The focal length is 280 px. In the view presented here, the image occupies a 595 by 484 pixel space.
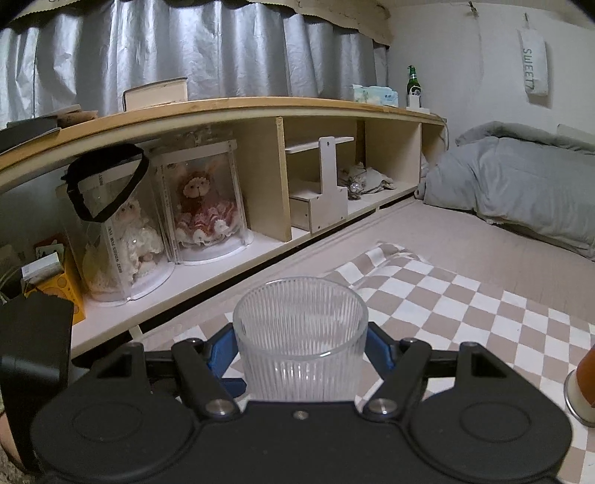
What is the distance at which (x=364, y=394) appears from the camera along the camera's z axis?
0.712 ft

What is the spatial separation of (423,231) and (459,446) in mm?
693

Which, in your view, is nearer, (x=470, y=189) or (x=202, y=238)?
(x=202, y=238)

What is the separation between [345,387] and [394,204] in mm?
827

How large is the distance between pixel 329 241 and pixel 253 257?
0.565 feet

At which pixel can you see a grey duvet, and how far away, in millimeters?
(521, 185), 657 millimeters

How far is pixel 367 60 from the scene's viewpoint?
1.01 m

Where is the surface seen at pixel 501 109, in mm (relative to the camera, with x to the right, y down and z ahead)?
(865, -659, 854)

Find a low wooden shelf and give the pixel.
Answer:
(222, 123)

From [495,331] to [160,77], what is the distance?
820mm

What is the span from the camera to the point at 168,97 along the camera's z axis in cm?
32.3

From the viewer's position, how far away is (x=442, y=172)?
81.3cm

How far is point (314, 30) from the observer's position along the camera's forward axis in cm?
77.5

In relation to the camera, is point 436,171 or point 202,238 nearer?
point 202,238

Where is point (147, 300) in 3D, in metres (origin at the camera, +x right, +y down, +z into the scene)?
(-0.253, 0.067, 0.390)

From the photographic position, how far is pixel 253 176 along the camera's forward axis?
0.54 meters

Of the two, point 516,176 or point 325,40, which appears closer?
point 516,176

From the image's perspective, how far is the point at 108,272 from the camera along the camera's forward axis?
1.246 feet

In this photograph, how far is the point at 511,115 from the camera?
2.735ft
